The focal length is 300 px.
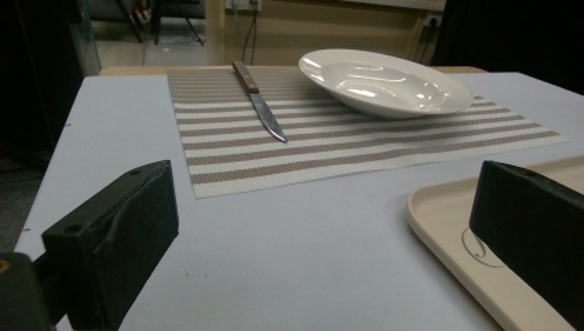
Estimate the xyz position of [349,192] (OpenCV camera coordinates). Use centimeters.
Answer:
(4.3, 2.0, 22.8)

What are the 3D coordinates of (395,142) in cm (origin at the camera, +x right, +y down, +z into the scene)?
(10.5, -2.3, 30.2)

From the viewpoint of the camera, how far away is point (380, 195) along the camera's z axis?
230 mm

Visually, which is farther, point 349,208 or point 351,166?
point 351,166

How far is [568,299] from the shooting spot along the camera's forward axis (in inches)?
2.70

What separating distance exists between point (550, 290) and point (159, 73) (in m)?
0.470

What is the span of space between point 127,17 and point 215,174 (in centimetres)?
295.0

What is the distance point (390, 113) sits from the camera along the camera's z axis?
312 millimetres

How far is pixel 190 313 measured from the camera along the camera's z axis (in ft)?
0.461

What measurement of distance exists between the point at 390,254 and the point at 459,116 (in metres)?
0.284

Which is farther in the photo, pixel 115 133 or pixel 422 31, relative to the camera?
pixel 422 31

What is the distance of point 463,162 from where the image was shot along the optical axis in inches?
11.45

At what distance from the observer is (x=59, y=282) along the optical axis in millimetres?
55

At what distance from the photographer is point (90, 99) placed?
0.977 ft

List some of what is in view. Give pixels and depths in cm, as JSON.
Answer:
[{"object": "striped placemat", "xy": [331, 146], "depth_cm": 27.9}, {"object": "beige tray", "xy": [446, 222], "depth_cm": 21.0}, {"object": "white deep plate", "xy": [386, 82], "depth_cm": 42.6}, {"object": "knife", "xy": [259, 109], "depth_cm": 31.8}]

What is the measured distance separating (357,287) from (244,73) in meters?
0.308

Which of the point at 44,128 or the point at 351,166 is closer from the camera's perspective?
the point at 351,166

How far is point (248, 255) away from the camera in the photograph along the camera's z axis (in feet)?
0.559
